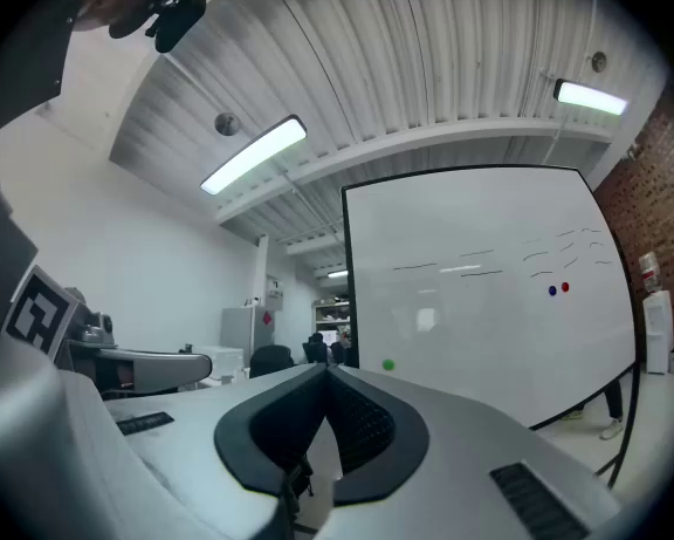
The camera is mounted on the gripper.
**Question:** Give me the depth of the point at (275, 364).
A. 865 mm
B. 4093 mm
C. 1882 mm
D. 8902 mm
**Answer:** A. 865 mm

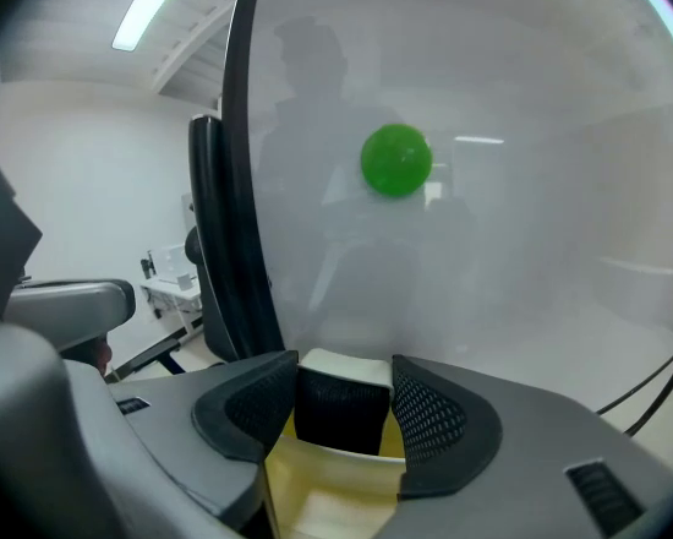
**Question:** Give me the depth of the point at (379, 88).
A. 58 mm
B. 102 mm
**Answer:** A. 58 mm

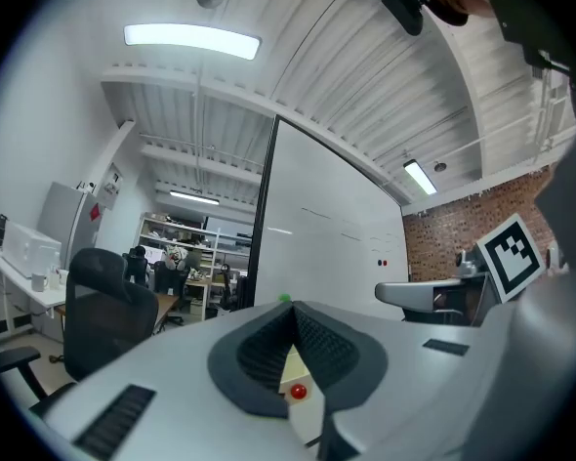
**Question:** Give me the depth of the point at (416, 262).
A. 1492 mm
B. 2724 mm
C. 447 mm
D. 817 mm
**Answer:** B. 2724 mm

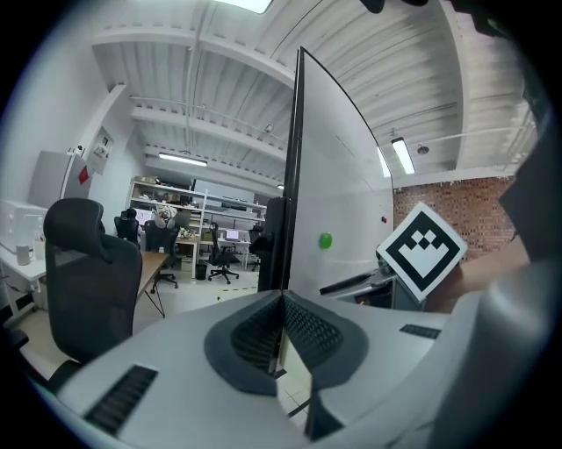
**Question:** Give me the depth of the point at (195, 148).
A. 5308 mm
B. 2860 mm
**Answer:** B. 2860 mm

